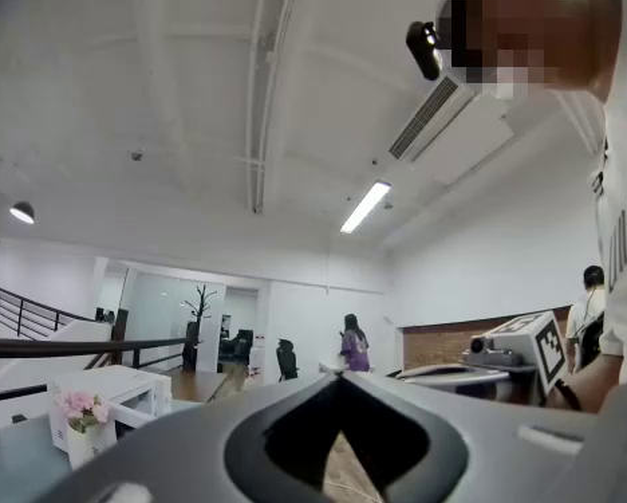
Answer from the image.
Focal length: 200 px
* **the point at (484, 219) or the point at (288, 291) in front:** The point at (484, 219).
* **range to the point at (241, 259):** 3.63 meters.
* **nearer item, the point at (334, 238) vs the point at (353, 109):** The point at (353, 109).
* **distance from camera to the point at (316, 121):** 2.23 meters.
